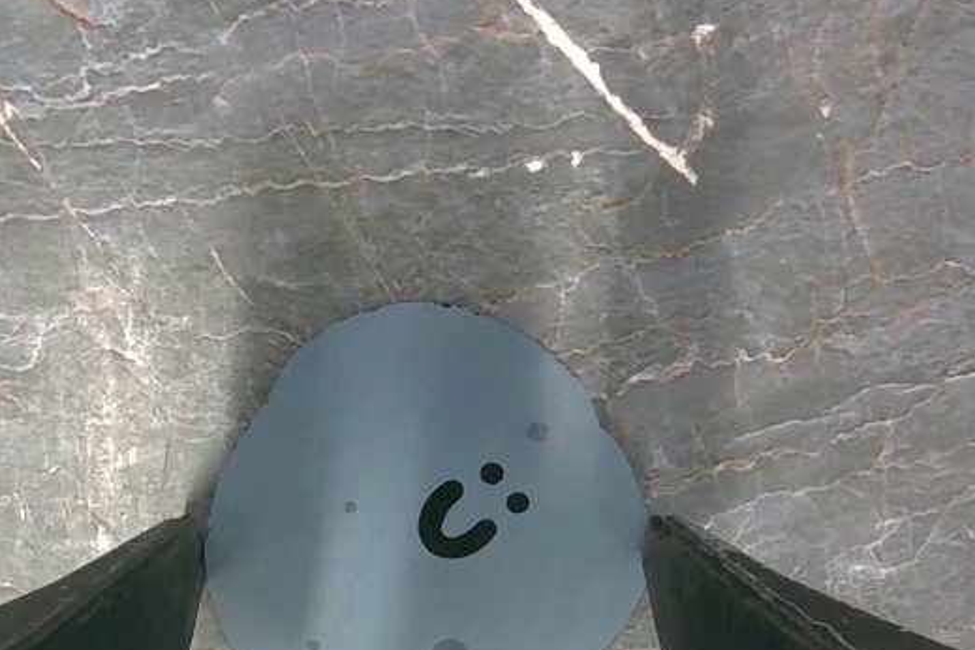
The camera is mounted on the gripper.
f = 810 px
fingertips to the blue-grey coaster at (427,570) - 1 centimetre
